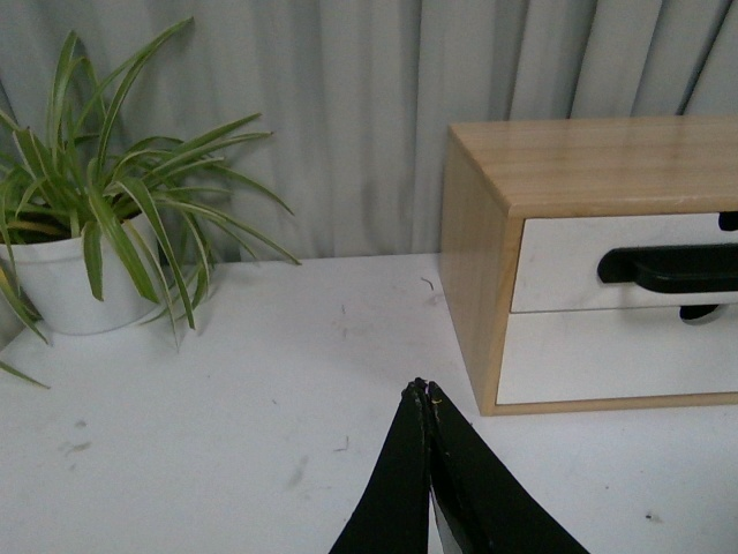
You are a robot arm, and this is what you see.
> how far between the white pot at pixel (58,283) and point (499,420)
about 484 mm
